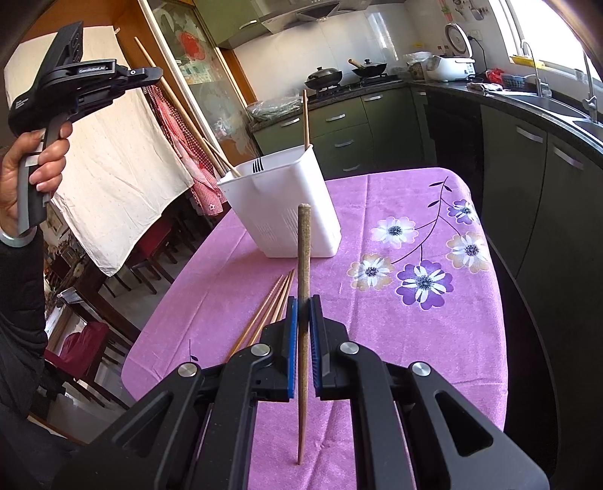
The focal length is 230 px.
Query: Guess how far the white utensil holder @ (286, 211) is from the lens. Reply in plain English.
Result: The camera is separated from the white utensil holder @ (286, 211) by 30.3 centimeters.
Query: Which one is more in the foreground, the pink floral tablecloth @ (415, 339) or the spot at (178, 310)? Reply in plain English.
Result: Of the pink floral tablecloth @ (415, 339) and the spot at (178, 310), the lower depth value goes to the pink floral tablecloth @ (415, 339).
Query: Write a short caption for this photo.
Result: A black gripper holds a wooden stick over a table in a kitchen, while a hand holds another gripper at the left.
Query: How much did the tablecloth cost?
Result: Can't tell from the photo
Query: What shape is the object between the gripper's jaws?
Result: Long, thin and straight
